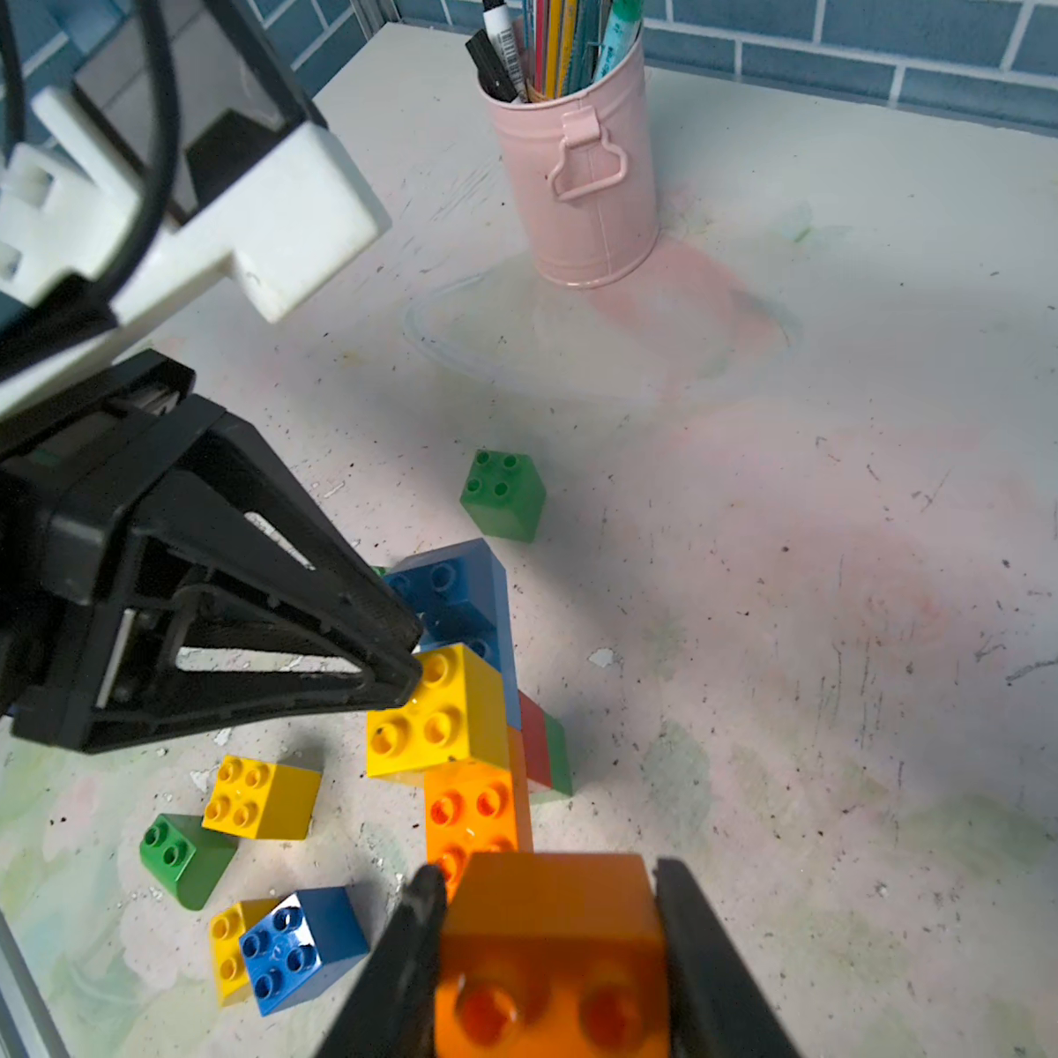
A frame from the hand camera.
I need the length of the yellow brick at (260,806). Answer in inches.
2 in.
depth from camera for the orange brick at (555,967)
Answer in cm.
7 cm.
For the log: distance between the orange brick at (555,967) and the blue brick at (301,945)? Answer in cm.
23 cm.
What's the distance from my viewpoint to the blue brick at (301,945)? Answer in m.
0.25 m.
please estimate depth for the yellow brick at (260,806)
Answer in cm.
28 cm.
